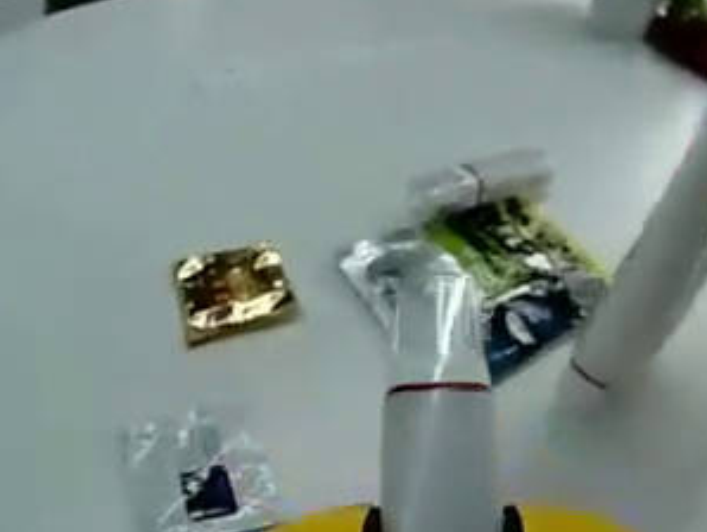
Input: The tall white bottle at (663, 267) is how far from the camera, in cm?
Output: 15.4 centimetres.
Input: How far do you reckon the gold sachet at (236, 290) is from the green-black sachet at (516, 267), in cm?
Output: 16.8 centimetres.
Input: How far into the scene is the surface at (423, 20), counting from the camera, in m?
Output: 0.729 metres.
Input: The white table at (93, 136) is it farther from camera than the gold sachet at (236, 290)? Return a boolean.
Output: True
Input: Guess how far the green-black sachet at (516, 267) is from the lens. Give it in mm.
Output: 299 millimetres.
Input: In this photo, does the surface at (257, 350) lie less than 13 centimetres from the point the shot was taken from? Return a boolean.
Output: False
